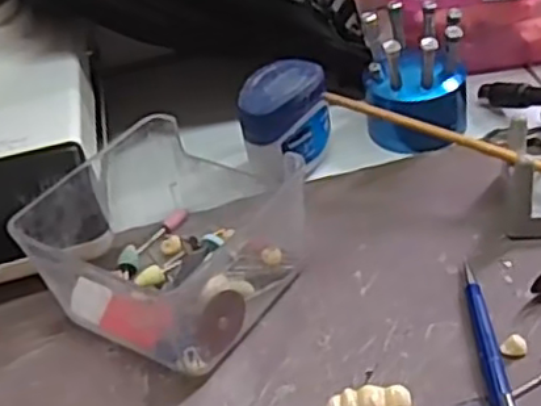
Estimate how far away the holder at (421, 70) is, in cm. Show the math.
Edge pixels: (399, 3), (399, 155)
Actual size ≈ 8.6 cm
Size in the image = 155 - 3 = 152 px
Focal length ≈ 800 px
Distance = focal length × actual size / size in the image = 800 × 8.6 / 152 = 45.3 cm
